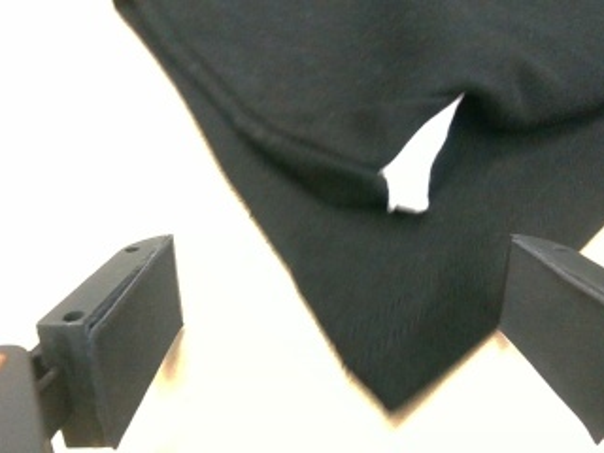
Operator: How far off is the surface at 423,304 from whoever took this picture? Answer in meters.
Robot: That's 0.108 meters.
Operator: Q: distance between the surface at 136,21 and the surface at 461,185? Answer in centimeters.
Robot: Around 15.0 centimeters, point to point.
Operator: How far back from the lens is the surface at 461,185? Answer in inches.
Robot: Roughly 5.1 inches.
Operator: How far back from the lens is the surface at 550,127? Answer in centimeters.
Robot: Estimated at 14.5 centimeters.
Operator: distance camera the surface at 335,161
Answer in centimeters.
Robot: It's about 12.3 centimeters away.
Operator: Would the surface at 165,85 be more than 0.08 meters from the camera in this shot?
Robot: Yes
